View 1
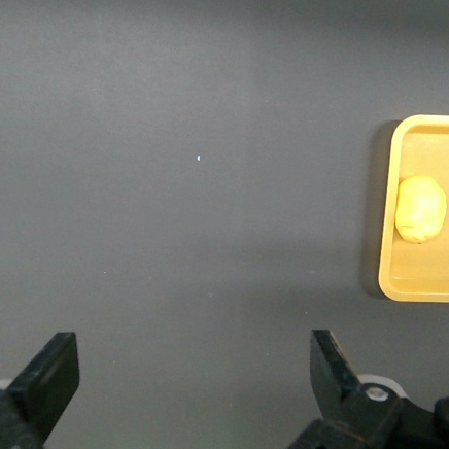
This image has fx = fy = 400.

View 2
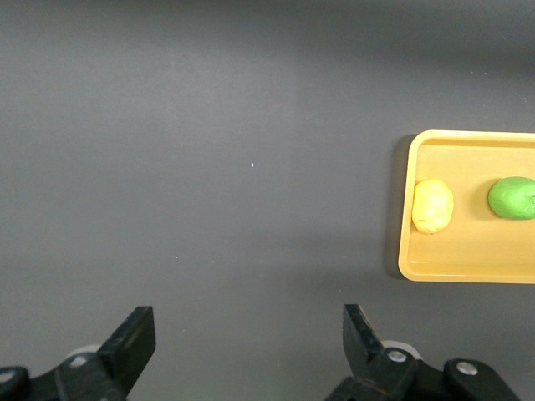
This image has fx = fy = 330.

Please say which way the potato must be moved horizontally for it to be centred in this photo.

left

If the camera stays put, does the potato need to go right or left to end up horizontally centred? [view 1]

left

